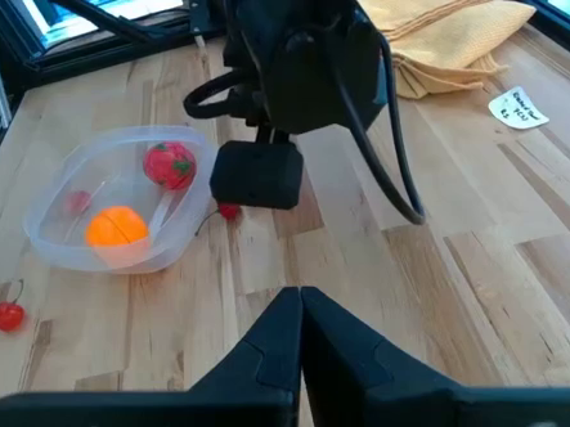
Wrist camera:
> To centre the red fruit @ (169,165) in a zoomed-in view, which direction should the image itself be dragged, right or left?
Right.
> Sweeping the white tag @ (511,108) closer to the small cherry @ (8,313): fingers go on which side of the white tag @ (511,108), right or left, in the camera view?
Right.
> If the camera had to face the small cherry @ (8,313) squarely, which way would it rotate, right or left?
Left.
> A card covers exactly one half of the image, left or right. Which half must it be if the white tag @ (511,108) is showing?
Left.
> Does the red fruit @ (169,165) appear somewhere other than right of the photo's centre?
Yes.
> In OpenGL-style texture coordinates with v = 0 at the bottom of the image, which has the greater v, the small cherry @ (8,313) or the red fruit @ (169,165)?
The red fruit.
